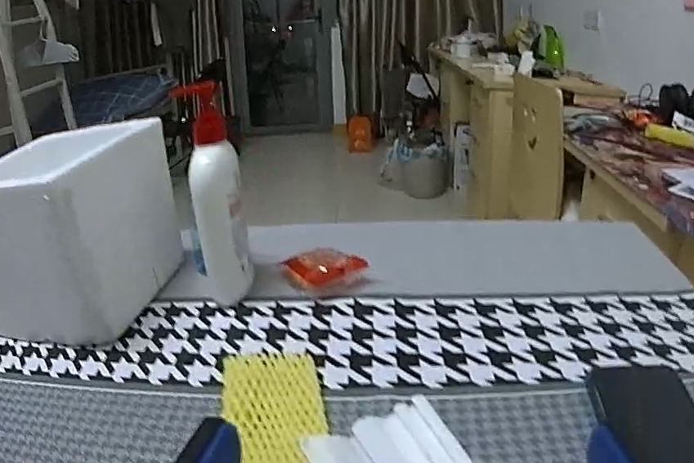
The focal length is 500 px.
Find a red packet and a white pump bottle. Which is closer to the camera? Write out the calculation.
Red packet: pixel (327, 267), depth ≈ 45.0 cm
White pump bottle: pixel (218, 214), depth ≈ 39.5 cm
Comparison: 39.5 < 45.0
Answer: white pump bottle
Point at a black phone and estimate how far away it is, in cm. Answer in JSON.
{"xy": [658, 411], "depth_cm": 30.8}
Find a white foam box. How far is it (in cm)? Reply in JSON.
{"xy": [65, 231], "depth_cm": 31.3}
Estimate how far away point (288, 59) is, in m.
3.608
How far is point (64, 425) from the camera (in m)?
0.300
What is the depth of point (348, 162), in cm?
322.2
